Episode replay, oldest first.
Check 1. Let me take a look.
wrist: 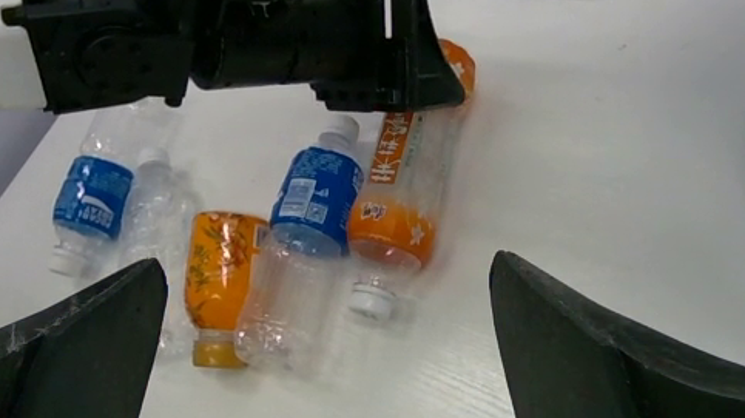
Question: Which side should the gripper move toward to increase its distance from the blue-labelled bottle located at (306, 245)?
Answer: right

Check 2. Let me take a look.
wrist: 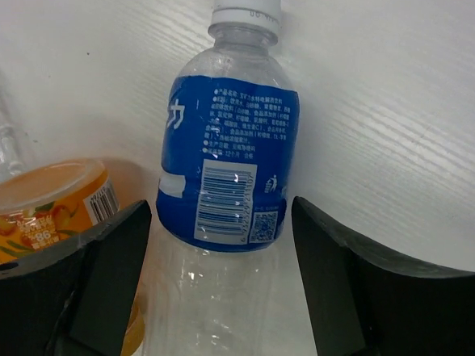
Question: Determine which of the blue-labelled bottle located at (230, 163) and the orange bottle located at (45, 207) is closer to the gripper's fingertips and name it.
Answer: blue-labelled bottle

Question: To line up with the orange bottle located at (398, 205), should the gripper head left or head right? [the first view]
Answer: right

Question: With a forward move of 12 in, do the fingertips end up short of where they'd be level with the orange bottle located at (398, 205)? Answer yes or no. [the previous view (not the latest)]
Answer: no

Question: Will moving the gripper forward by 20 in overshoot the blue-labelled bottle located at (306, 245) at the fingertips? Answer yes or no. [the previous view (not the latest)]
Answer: yes

